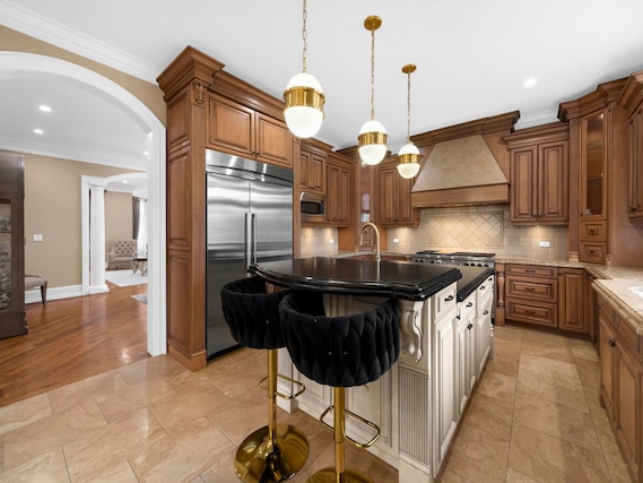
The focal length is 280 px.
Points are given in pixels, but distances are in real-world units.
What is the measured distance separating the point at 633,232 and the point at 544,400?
214 centimetres

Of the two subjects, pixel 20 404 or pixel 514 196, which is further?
pixel 514 196

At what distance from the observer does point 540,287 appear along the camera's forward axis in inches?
133

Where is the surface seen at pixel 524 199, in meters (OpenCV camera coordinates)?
(2.73, -0.56, 3.67)

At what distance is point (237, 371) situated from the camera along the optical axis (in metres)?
2.55

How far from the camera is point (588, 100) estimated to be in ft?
9.96

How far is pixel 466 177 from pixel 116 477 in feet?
15.1

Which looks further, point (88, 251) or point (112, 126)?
point (88, 251)

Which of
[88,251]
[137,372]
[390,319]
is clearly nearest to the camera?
[390,319]

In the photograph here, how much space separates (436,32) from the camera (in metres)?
2.19

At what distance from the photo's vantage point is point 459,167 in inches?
160

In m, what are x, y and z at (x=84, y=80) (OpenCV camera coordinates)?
(-1.98, -1.34, 2.33)

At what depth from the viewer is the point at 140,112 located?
2.68 metres

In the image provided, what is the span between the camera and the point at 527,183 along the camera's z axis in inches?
144

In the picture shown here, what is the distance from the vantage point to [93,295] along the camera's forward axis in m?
5.37

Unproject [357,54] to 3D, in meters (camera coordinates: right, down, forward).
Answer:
(0.33, -1.68, 2.49)

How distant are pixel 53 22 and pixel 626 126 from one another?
5.23 m

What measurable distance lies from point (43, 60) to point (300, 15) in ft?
6.56

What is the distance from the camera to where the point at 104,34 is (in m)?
2.24

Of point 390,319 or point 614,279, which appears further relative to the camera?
point 614,279

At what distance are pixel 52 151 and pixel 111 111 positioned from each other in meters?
2.45

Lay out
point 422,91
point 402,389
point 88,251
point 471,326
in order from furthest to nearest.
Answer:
point 88,251 > point 422,91 > point 471,326 > point 402,389

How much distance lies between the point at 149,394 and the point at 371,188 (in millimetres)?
4221
